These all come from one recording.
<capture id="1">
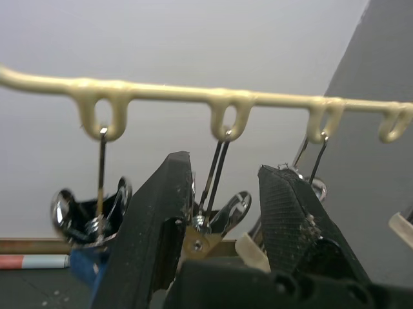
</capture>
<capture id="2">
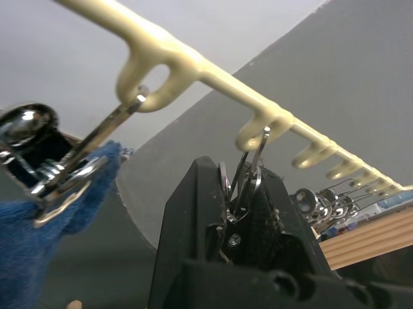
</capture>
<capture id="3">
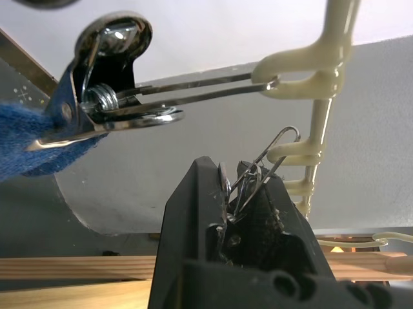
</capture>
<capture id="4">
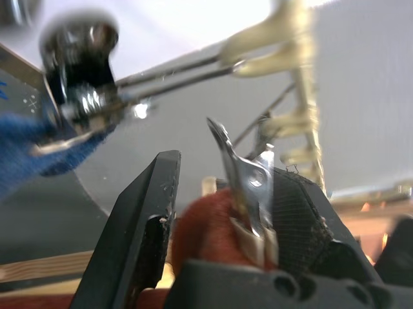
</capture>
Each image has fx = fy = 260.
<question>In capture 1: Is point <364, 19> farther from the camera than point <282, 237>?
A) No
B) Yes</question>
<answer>B</answer>
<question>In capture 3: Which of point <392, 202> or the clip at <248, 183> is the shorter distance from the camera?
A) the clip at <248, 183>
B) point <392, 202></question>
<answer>A</answer>
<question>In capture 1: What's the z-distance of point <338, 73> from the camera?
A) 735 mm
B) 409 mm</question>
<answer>A</answer>
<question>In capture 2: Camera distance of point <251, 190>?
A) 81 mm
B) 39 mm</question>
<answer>A</answer>
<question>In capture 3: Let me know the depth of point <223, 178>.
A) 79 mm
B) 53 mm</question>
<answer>A</answer>
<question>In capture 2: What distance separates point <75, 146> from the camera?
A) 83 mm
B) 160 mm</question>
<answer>A</answer>
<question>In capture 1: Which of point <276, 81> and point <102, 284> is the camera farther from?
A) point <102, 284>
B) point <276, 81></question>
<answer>B</answer>
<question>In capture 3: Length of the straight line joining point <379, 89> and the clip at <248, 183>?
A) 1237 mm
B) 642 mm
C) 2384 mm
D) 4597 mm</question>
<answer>B</answer>
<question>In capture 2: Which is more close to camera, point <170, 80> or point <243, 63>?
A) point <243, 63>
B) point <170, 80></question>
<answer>B</answer>
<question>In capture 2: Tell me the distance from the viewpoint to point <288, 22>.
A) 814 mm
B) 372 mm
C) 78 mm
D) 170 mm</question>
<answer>A</answer>
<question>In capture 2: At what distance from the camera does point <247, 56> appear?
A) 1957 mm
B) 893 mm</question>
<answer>B</answer>
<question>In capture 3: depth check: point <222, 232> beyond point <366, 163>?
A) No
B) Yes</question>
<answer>A</answer>
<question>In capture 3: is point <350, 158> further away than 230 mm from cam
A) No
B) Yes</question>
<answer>B</answer>
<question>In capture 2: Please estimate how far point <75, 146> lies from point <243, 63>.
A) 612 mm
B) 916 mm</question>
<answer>B</answer>
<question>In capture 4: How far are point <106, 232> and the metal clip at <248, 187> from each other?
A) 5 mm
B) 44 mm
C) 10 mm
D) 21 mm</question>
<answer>B</answer>
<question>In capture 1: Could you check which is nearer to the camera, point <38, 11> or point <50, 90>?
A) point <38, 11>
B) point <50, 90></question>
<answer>B</answer>
